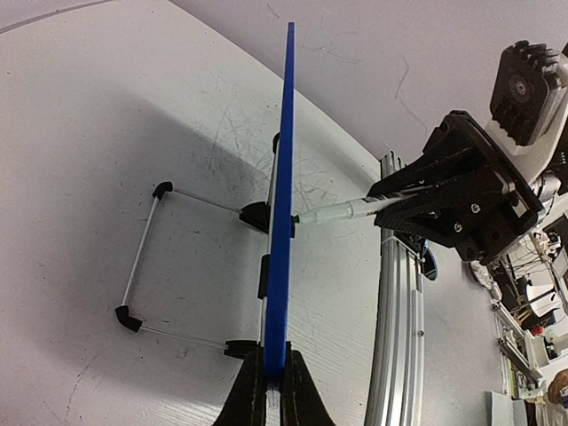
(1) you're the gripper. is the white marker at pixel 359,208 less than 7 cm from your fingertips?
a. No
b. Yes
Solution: a
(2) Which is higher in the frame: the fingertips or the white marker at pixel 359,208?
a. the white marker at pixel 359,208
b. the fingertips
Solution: a
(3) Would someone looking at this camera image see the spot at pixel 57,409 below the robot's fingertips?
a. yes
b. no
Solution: a
